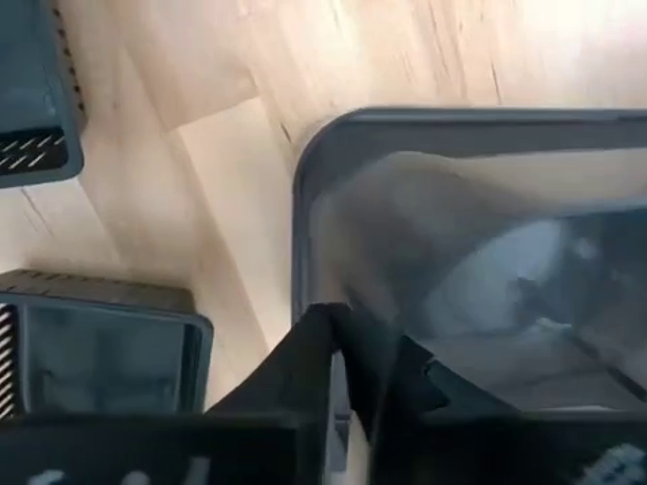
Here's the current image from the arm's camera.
Identify the one closer to the camera: point (16, 143) or point (322, 45).
point (16, 143)
what's the real distance point (193, 406) to point (348, 139)
Use inches. Number only.
6.1
How far into the scene is point (193, 406), counting from the camera? Use inches. Number only.
8.5
What's the z-distance of point (538, 274) from the camera? Use inches. Number only.
9.3
Depth to point (348, 139), please. Use inches. Number only.
8.5
is point (109, 26) closer than 4 in to the camera
Write 1 for yes and 0 for no.
0
